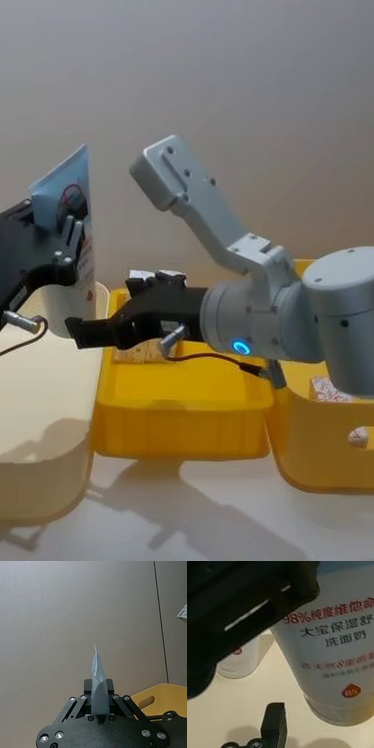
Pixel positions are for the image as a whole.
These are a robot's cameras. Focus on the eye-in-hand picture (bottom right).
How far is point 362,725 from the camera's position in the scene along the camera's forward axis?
0.368 m

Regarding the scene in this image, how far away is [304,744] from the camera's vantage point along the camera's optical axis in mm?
358

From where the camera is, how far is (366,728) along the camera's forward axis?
36.6 centimetres

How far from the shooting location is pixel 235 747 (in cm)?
15.2

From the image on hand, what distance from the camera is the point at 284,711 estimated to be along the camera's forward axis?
0.167 meters

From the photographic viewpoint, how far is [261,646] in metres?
0.428

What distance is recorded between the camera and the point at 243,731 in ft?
1.206

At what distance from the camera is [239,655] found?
0.373 m

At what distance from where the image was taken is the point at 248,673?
40.3 centimetres

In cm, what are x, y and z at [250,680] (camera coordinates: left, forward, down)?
(3.1, 40.3, 2.8)
